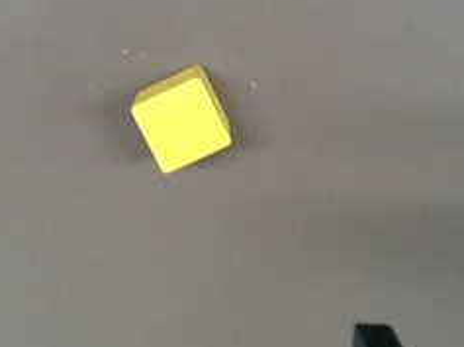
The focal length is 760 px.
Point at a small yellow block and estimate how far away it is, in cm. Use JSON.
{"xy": [183, 124], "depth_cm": 48.0}
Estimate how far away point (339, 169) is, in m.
0.534
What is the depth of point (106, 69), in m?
0.527
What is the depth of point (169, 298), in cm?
55.6
